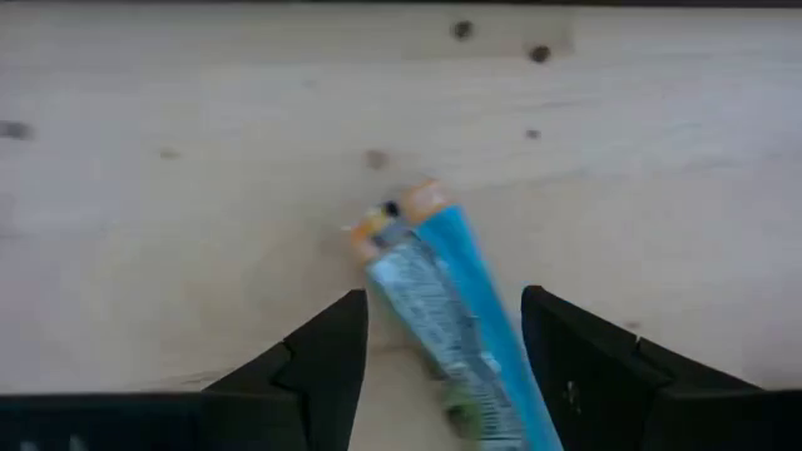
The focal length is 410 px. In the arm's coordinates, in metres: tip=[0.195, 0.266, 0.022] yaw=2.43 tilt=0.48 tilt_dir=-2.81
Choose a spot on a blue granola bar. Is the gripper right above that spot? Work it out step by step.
Blue granola bar: at (440, 282)
Spot straight below the gripper: (426, 295)
Error right in the image ≈ 0.005 m
Error up in the image ≈ 0.004 m
Image right, in the arm's axes = (cos(yaw), sin(yaw)) = (cos(2.43), sin(2.43)) = (-0.757, 0.653)
Image up, in the arm's axes = (-sin(yaw), cos(yaw)) = (-0.653, -0.757)
Move = error right × image right + error up × image up = 0.005 × (-0.757, 0.653) + 0.004 × (-0.653, -0.757) = (-0.006, 0.000) m
Goal = tip + move = (0.195, 0.266) + (-0.006, 0.000) = (0.189, 0.266) m
Distance to move = √((-0.006)² + 0.000²) = 0.006 m
Lined up (within 0.02 m)? 0.006 < 0.02, so yes
